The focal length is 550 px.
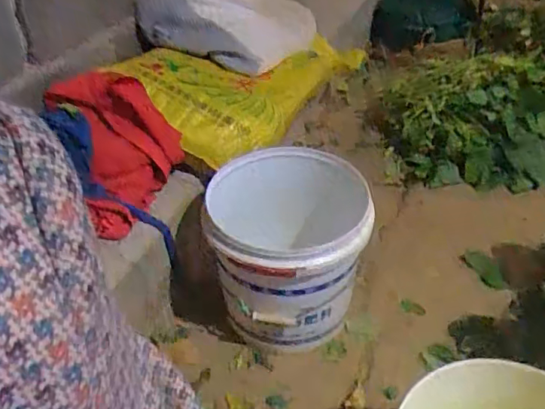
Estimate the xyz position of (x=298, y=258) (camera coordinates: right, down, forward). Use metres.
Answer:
(0.035, 0.073, 0.740)

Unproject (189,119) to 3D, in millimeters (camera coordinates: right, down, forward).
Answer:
(-141, -143, 927)

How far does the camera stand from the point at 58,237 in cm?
18.9

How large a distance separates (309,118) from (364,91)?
157 millimetres

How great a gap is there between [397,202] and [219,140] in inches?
19.17

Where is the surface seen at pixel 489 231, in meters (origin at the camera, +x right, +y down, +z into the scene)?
(0.443, 0.055, 1.120)

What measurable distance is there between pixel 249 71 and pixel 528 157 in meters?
0.659

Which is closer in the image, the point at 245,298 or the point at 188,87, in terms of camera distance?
the point at 245,298

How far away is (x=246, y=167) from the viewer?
3.055 feet

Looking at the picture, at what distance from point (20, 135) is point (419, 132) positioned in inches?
46.45

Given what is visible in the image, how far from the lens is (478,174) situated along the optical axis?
3.990 feet

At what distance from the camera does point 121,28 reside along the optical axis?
1085 mm

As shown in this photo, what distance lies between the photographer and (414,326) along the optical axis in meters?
0.931

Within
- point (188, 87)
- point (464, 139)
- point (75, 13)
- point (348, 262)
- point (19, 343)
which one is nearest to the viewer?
point (19, 343)

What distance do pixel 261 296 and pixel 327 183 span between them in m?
0.241

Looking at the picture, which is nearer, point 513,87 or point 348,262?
point 348,262

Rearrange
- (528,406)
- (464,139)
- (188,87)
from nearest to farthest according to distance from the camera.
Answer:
(528,406) < (188,87) < (464,139)

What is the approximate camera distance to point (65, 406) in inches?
7.40

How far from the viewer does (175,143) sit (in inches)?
36.06

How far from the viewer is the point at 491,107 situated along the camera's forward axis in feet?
4.283

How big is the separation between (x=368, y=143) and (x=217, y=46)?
483mm

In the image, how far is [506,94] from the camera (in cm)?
128.8

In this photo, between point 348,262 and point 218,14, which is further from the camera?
point 218,14
